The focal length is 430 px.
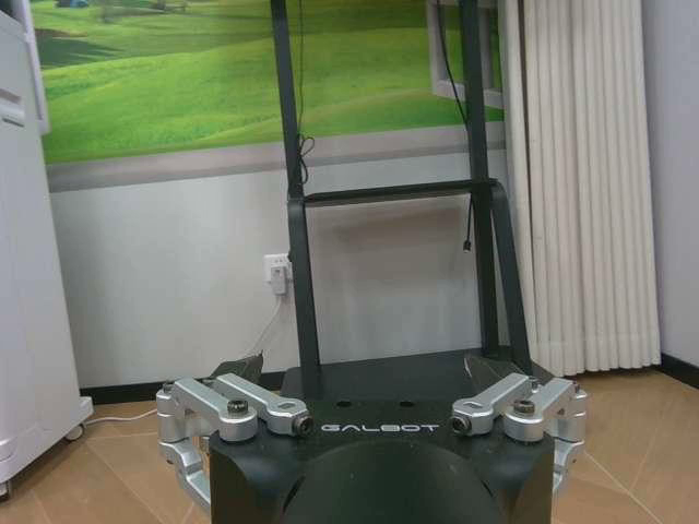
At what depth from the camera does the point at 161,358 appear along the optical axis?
136.8cm

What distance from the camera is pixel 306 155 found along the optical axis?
1.306 metres

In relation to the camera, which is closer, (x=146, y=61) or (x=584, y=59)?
(x=584, y=59)

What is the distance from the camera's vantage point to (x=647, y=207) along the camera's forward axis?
1.174m

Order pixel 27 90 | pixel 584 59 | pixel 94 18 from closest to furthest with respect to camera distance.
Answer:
pixel 27 90
pixel 584 59
pixel 94 18

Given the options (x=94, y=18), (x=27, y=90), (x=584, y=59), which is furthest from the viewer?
(x=94, y=18)

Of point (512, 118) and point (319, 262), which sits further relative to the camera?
point (319, 262)

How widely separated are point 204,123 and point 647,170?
4.174 ft

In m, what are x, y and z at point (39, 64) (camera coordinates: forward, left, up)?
(1.268, 0.911, 0.602)

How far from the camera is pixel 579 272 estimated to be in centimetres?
120.1

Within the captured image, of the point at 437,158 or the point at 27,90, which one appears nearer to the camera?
the point at 27,90

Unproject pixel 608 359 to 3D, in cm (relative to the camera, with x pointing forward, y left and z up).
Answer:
(121.0, -75.3, -26.8)

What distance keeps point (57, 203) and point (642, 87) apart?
1721 millimetres

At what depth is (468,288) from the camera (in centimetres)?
134.9

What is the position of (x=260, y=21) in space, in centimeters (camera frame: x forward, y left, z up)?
(126.2, 25.0, 72.8)

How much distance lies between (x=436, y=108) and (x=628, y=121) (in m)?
0.520

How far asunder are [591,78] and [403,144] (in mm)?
530

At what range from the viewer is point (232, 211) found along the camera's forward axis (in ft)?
4.332

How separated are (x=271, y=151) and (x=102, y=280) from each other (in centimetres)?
67.0

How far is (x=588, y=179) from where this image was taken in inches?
46.07

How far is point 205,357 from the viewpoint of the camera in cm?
136.8

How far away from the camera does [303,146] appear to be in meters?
1.300

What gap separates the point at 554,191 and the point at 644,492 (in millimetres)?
739
